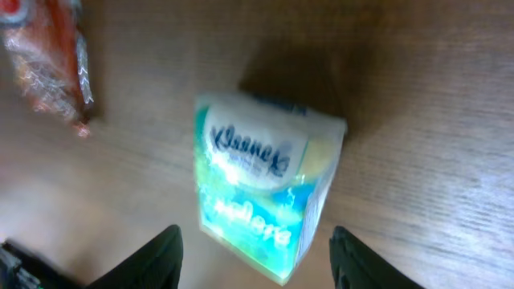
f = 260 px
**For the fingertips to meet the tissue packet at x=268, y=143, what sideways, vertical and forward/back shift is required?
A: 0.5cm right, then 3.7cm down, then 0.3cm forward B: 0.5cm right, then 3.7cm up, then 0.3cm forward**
B

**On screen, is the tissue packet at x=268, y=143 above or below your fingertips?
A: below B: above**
B

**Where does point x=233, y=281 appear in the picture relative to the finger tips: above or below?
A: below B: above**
A

